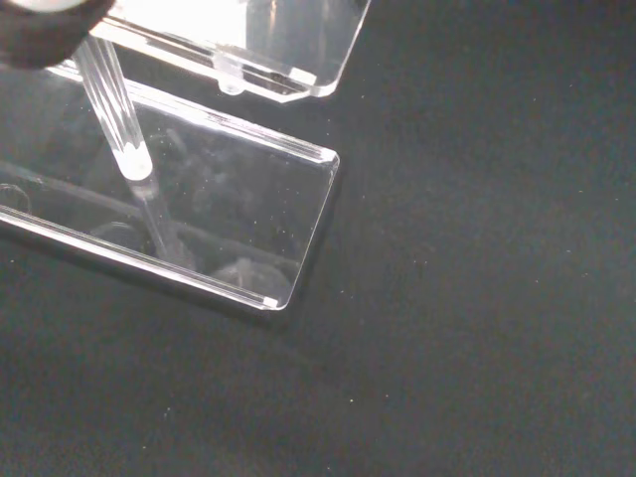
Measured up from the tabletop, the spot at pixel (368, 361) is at zero centimetres.
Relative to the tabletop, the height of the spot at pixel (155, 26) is seventeen centimetres.
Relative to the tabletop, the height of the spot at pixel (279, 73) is seventeen centimetres.
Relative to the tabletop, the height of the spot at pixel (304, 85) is seventeen centimetres.
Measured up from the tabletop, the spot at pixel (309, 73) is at eighteen centimetres.
